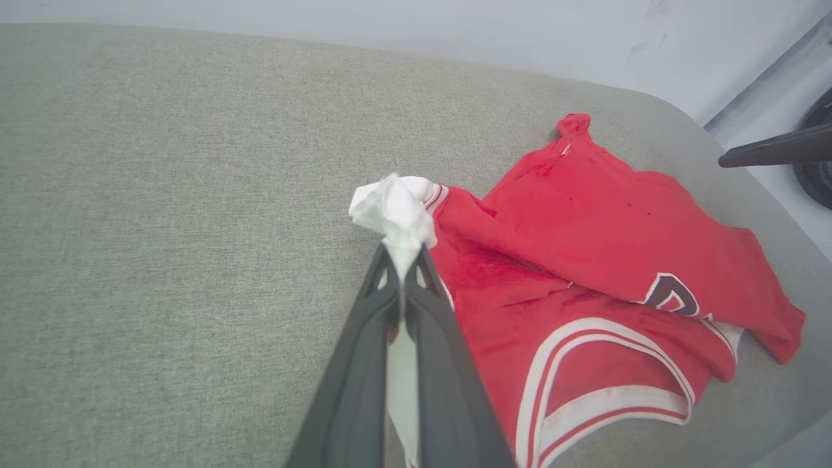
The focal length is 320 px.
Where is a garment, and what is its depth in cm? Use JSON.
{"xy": [611, 290], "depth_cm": 22.1}
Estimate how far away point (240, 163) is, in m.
0.236
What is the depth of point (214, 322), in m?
0.173
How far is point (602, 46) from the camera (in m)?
0.701
